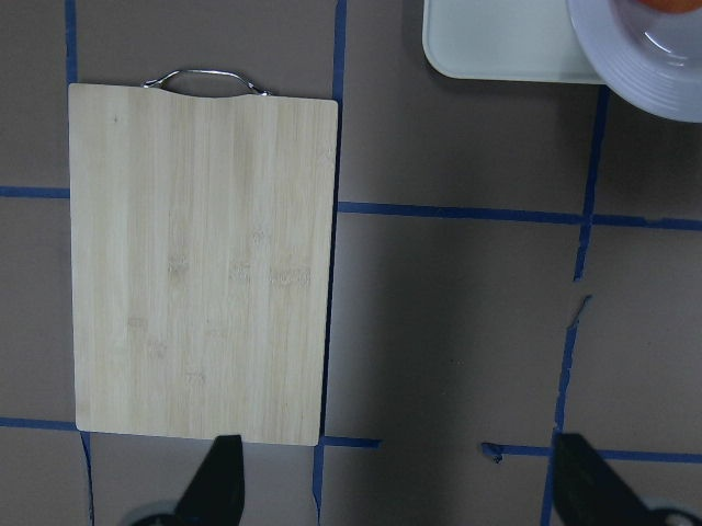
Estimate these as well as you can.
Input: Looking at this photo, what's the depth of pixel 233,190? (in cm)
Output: roughly 46.1 centimetres
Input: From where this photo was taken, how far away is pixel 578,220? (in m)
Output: roughly 0.475 metres
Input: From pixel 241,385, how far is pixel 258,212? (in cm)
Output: roughly 16.9 centimetres
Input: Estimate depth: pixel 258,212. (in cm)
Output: roughly 46.4 centimetres
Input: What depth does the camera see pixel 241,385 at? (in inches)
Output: roughly 19.4 inches
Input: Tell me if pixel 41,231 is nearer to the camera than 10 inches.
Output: no
